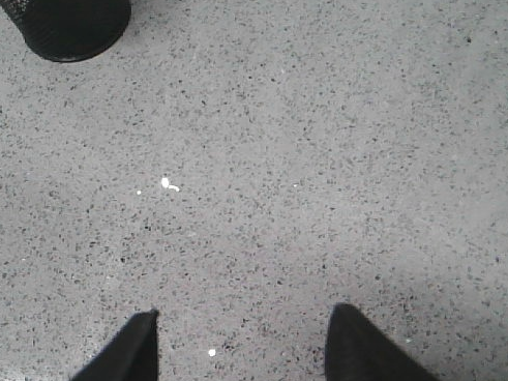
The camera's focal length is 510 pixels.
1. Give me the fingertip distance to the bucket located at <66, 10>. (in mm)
291 mm
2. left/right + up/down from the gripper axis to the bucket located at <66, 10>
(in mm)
left by 112 mm / up by 74 mm
